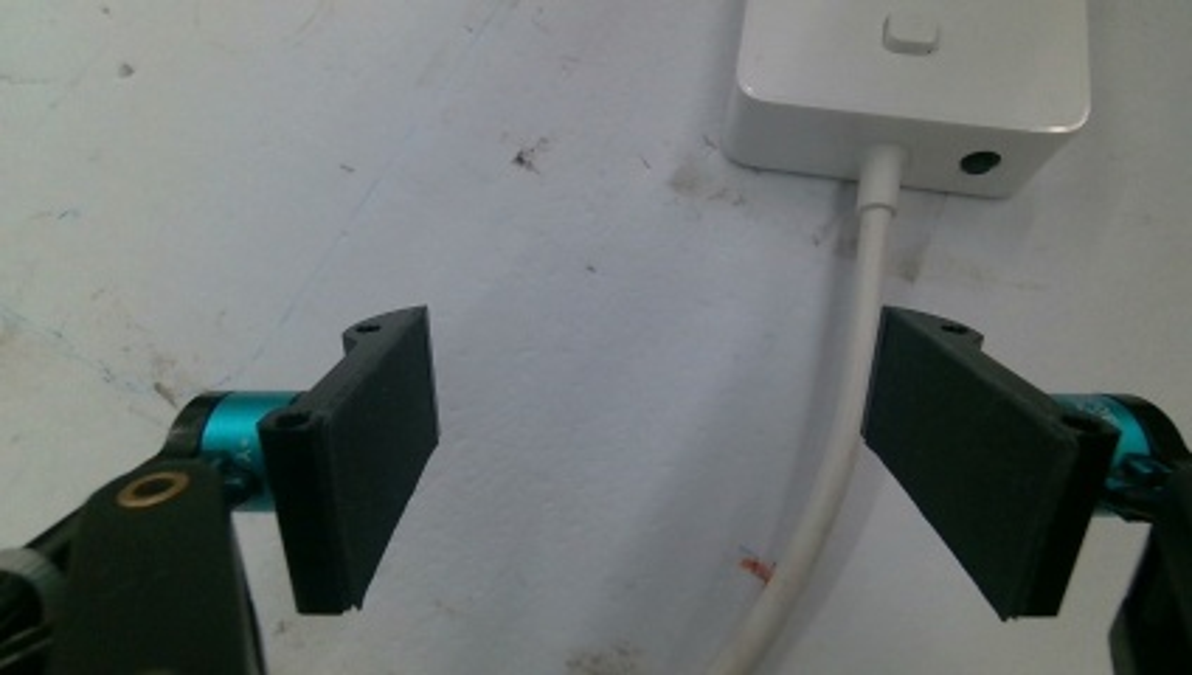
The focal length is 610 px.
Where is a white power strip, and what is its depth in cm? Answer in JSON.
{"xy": [948, 77], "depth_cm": 15.4}
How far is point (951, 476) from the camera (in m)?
0.08
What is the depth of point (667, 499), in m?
0.16
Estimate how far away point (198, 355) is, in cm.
18.1
